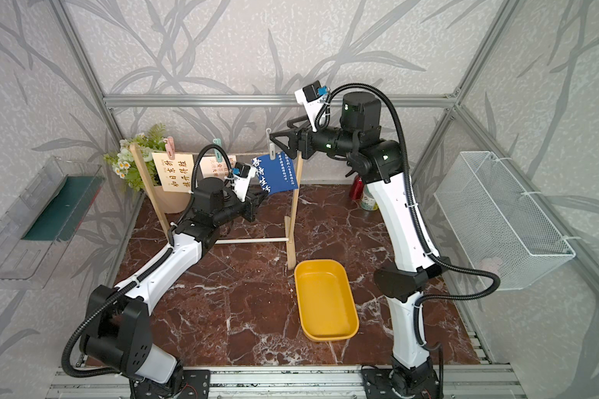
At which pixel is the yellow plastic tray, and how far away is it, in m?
(325, 280), 0.945 m
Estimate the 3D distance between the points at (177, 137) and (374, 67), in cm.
72.8
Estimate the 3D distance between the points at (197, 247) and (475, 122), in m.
0.926
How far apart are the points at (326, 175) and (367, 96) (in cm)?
73.7
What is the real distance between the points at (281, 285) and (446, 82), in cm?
86.2
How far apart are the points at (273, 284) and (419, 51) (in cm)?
85.9
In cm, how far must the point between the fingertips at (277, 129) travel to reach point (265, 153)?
6.5
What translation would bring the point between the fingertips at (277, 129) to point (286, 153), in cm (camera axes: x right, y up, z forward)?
1.8, -6.4, -4.5
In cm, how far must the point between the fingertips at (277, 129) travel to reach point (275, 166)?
9.8
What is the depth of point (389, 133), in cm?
108.9
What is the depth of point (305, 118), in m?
0.657
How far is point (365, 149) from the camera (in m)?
0.517
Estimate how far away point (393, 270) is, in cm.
57.2
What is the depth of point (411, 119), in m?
1.044
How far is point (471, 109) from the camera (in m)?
0.927
